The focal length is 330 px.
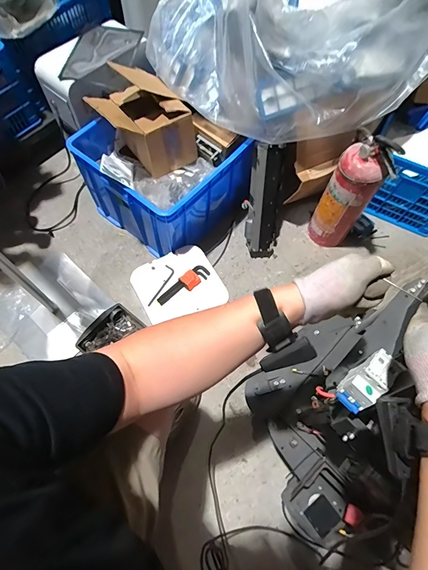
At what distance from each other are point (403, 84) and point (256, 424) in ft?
3.316

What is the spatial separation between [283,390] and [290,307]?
1.621 feet

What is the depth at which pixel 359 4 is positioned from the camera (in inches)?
31.43

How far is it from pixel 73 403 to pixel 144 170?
87.5 cm

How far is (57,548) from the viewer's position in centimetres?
23.6

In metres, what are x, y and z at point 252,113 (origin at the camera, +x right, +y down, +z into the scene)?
(0.106, -0.469, 0.895)

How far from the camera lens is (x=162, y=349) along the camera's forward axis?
39.4cm

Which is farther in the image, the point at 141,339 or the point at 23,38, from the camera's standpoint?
the point at 23,38

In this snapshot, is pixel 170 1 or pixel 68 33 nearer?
pixel 170 1

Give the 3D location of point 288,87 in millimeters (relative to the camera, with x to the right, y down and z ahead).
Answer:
(197, -524, 868)

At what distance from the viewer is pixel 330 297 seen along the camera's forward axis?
0.380 metres

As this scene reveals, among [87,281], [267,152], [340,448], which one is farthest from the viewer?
[87,281]

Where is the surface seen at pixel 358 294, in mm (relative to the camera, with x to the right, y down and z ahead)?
(170, 11, 385)

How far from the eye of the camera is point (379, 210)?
121.8 centimetres

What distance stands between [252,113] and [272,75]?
0.099 m

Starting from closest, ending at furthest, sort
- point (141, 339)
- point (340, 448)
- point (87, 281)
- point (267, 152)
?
point (141, 339) < point (340, 448) < point (267, 152) < point (87, 281)

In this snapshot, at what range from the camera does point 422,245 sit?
1.222 meters

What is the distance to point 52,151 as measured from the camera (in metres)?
1.282

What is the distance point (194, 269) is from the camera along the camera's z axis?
100.7 centimetres

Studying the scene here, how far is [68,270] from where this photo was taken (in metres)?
1.105

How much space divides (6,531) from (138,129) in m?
0.873

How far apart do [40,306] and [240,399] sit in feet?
2.197

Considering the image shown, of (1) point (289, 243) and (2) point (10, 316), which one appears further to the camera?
(1) point (289, 243)
